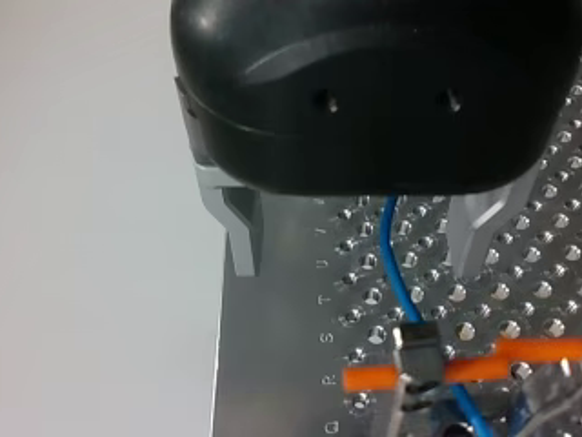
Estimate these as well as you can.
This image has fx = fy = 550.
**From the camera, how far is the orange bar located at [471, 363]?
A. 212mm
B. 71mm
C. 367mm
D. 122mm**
B.

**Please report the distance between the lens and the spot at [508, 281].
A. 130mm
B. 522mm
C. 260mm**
C.

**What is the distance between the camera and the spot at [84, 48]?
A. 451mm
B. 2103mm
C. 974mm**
A.

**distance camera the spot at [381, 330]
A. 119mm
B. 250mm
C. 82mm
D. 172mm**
B.

